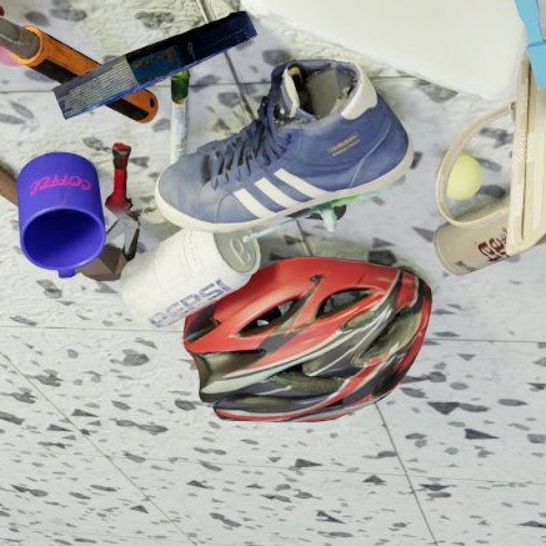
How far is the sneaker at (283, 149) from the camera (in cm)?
94.2
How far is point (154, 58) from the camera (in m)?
0.84
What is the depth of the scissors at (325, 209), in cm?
100.3
